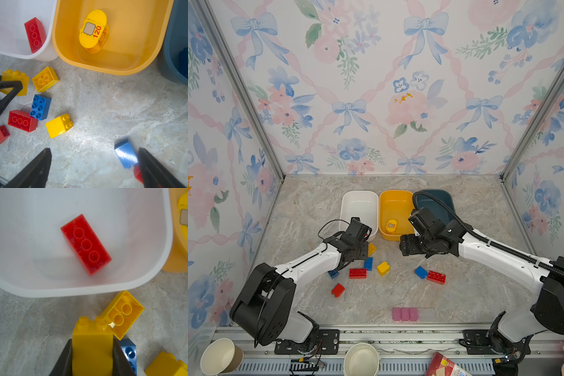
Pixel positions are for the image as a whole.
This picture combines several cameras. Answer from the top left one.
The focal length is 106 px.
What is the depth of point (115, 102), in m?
0.215
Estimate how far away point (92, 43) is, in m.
0.187
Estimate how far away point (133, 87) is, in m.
0.206
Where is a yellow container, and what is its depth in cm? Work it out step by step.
Location: (115, 70)
Edges: (52, 37), (163, 37)
Apparent size = 163 - 52 = 111 px
True size: about 16.1 cm
Depth = focal length * true size / apparent size = 106 * 16.1 / 111 = 15.4 cm
